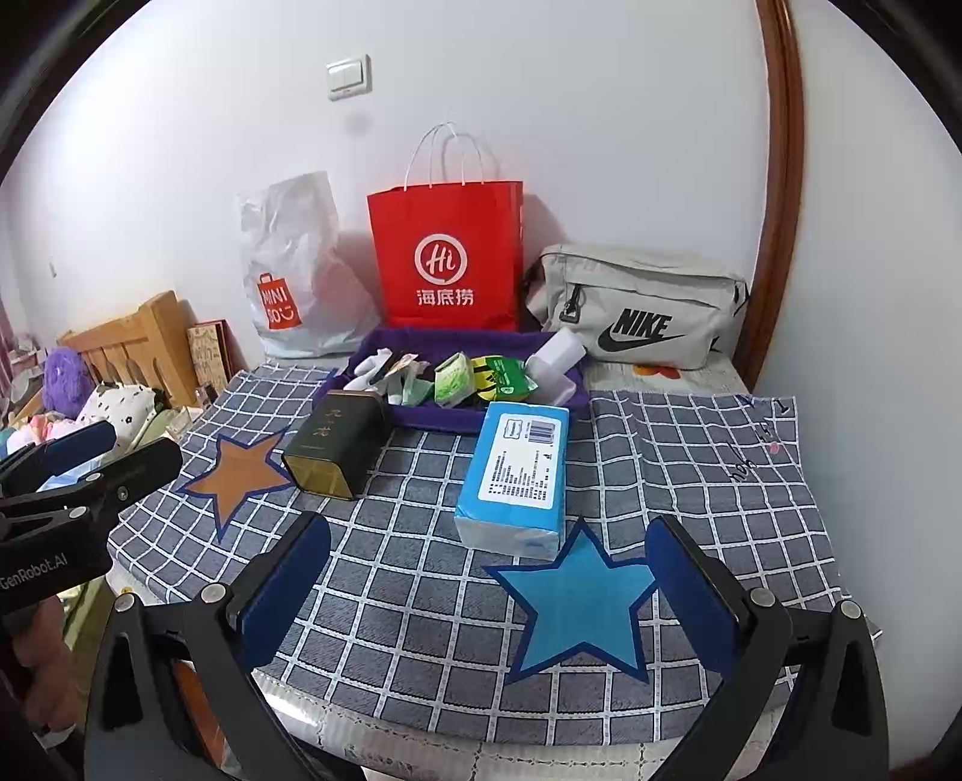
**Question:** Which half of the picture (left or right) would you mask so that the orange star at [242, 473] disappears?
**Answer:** left

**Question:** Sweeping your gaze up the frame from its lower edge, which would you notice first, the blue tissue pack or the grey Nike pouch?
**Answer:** the blue tissue pack

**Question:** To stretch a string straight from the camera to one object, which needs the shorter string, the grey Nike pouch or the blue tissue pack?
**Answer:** the blue tissue pack

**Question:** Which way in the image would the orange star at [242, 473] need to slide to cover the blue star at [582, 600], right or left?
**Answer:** right

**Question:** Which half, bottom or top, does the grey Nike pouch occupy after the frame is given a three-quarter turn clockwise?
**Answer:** top

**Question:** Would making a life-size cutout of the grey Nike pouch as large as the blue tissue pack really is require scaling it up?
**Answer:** no

